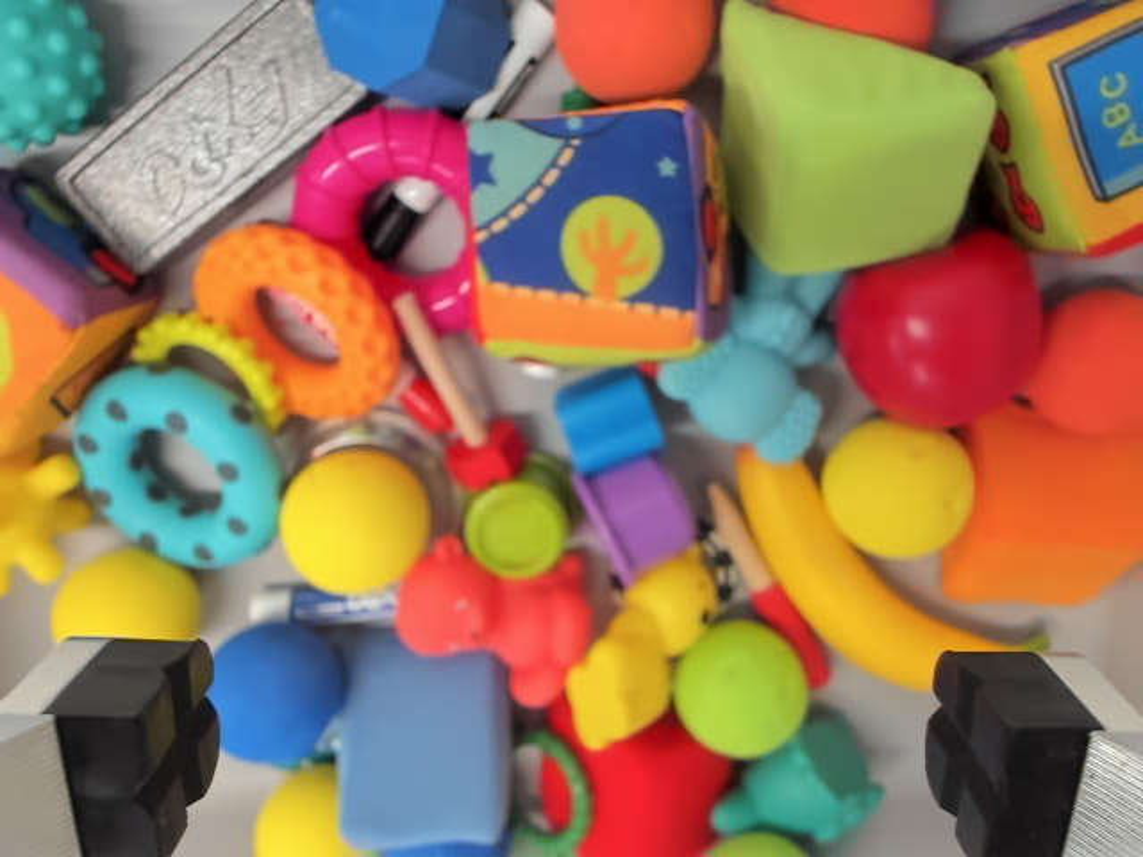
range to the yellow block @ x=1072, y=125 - 31.6 centimeters
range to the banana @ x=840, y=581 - 41.0 centimeters
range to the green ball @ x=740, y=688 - 40.6 centimeters
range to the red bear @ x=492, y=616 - 40.5 centimeters
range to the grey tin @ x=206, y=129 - 36.6 centimeters
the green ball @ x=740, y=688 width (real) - 6.0 centimeters
